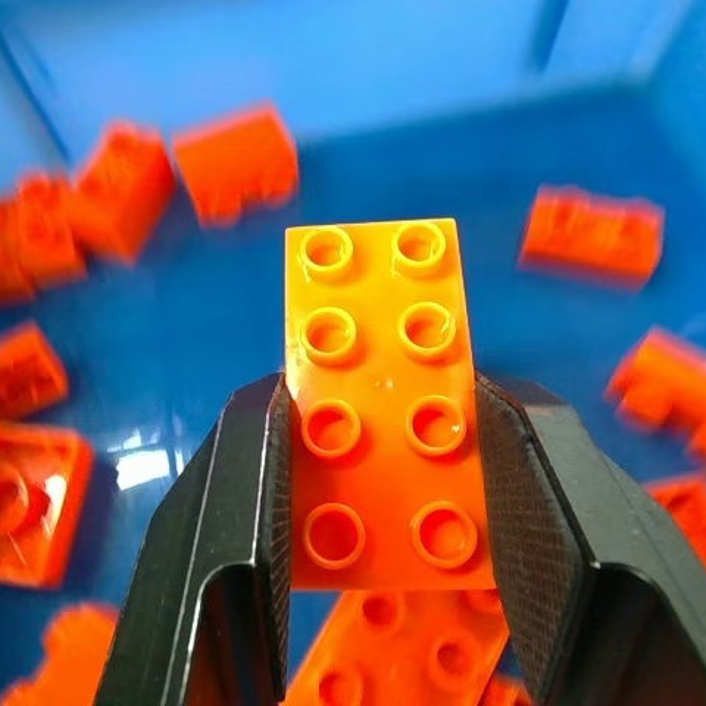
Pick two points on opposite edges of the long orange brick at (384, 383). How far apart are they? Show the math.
Actual size ≈ 6.4 cm
Endpoints: (376, 223), (395, 590)
Apparent size = √((395 - 376)² + (590 - 223)²) = 367 px
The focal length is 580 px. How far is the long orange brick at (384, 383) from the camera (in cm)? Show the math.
Distance = focal length × actual size / apparent size = 580 × 6.4 / 367 = 10.1 cm
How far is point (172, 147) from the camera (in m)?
0.176
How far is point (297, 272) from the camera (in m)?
0.106
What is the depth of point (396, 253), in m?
0.102
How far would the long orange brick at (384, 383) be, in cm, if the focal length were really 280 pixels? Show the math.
Distance = focal length × actual size / apparent size = 280 × 6.4 / 367 = 4.9 cm
